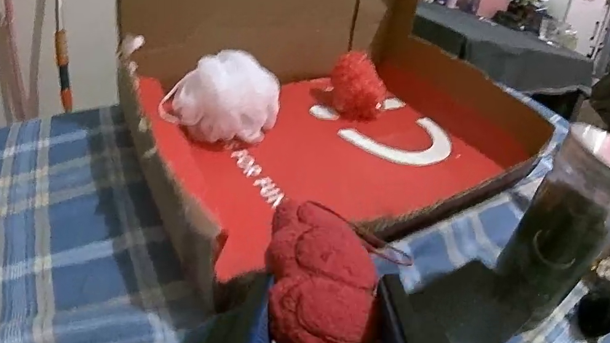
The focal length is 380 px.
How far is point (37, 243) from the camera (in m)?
0.193
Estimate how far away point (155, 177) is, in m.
0.203
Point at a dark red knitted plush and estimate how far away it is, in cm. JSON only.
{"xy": [323, 307], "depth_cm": 10.1}
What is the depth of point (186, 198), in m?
0.167
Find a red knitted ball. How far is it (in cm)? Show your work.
Position in the image: (357, 85)
Endpoints: (332, 85), (384, 85)
Apparent span = 384 - 332 = 52 px
Real span ≈ 5.6 cm
Distance from the camera = focal length * real span / apparent span = 380 * 5.6 / 52 = 40.9 cm
